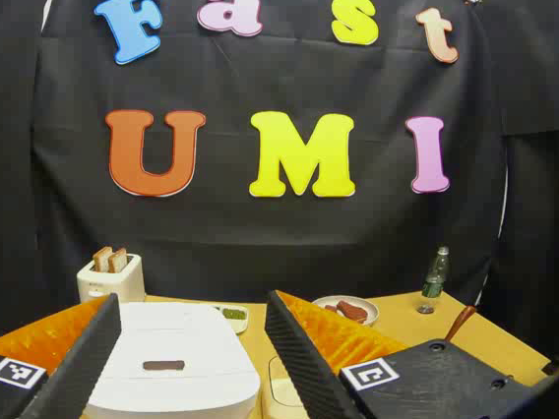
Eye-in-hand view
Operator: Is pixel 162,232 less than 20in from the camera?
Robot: no
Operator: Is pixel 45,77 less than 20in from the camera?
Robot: no
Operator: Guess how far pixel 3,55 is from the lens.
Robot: 21.7in
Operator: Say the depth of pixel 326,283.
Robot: 41.8in
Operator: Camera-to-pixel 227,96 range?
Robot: 36.8in
